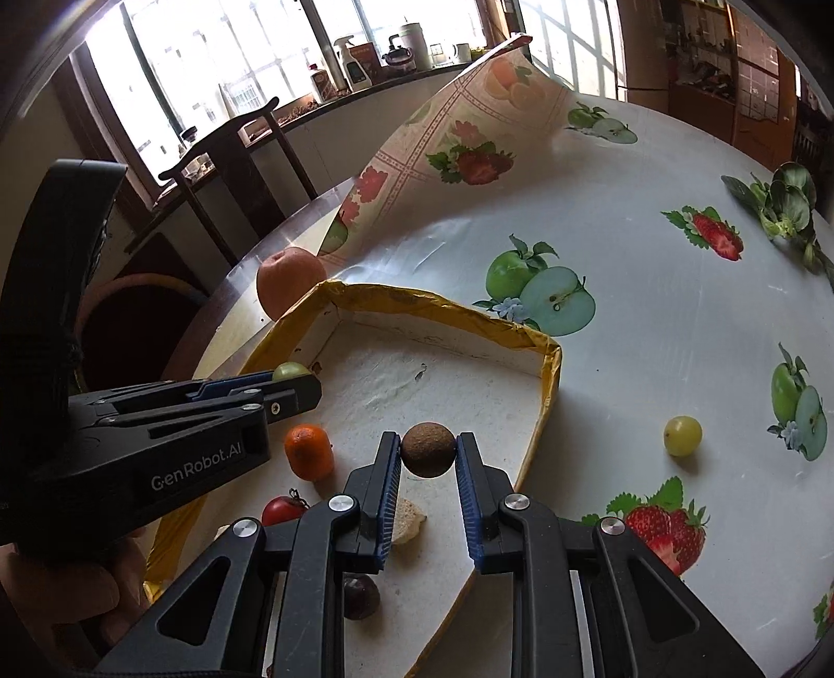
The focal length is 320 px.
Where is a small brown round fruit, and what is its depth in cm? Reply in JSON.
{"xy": [430, 448], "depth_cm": 10.8}
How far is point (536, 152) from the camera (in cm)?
28.3
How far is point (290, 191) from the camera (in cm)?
95.4
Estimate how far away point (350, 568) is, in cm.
6.3
